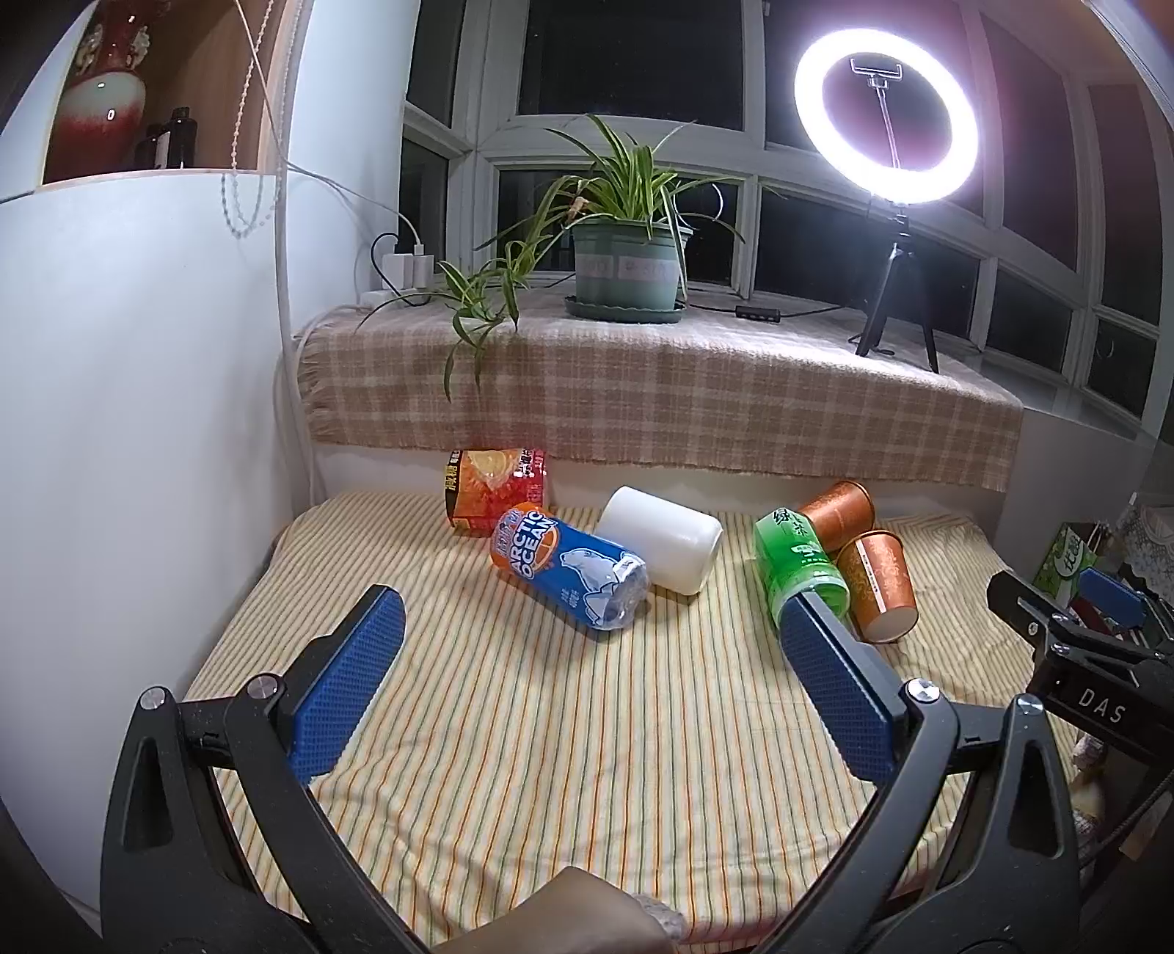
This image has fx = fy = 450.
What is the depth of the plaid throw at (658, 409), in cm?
47.6
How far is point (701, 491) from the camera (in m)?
0.497
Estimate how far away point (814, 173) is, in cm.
95.0
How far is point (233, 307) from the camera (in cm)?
34.4
